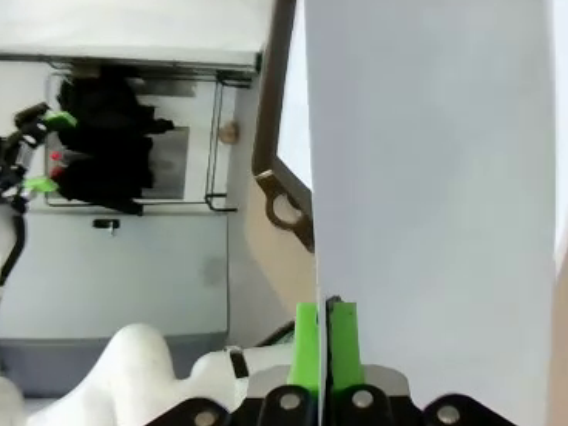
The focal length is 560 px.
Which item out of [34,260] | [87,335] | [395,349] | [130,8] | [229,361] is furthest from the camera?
[87,335]

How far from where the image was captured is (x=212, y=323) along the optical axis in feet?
16.34

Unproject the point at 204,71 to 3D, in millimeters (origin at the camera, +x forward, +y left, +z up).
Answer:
(4257, 635, 1100)

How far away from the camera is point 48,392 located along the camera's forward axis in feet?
15.77

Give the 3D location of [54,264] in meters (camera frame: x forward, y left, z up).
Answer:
(4.462, 1.948, -0.460)

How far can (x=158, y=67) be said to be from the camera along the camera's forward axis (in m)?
4.01

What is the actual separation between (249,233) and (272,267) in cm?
12.9

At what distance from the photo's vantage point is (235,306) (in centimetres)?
467.6

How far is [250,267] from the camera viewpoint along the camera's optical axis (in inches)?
164.73

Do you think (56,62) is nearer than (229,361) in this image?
No

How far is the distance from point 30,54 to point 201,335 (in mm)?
2834

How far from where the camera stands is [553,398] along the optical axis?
0.33 m

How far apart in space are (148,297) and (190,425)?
4.83m

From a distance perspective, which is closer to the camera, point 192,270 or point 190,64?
point 190,64

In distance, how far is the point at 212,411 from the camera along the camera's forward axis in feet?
0.34

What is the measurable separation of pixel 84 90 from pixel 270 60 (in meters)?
3.43

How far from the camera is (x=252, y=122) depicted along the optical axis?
4.02 meters

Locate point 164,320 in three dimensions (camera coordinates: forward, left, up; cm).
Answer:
(483.4, 106.7, -95.9)

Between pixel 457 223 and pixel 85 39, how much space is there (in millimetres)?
3977

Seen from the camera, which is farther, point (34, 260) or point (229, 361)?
point (34, 260)

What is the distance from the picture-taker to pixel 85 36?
3661 millimetres

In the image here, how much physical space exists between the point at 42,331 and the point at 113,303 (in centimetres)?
72.8

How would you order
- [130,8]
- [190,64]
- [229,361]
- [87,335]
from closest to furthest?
[229,361] → [130,8] → [190,64] → [87,335]
